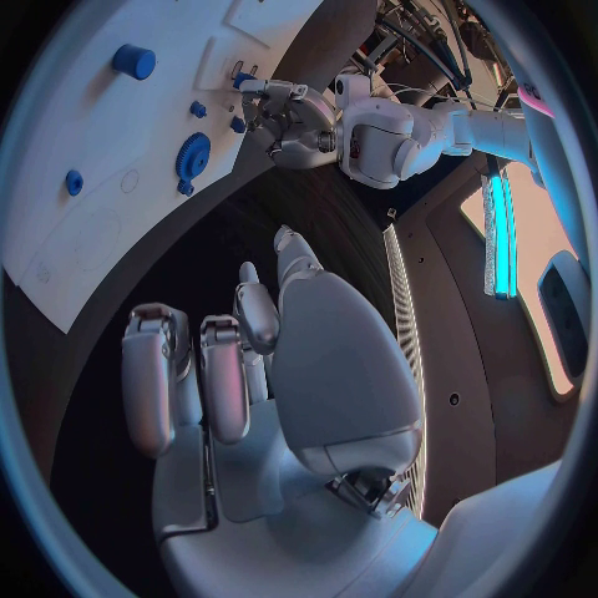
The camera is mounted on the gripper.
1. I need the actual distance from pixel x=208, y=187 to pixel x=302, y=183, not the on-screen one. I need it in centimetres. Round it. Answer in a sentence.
distance from pixel x=208, y=187 to pixel x=302, y=183 is roughly 122 centimetres
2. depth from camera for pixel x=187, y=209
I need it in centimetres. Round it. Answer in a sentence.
From the lens, pixel x=187, y=209 is about 30 centimetres away.
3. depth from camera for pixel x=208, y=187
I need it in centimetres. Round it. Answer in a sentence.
The estimated depth of pixel x=208, y=187 from the camera is 32 centimetres.
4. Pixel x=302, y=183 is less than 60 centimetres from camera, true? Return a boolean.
False
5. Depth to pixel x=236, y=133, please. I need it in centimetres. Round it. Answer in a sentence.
Pixel x=236, y=133 has a depth from the camera of 25 centimetres.
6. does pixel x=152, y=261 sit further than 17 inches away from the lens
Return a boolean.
False
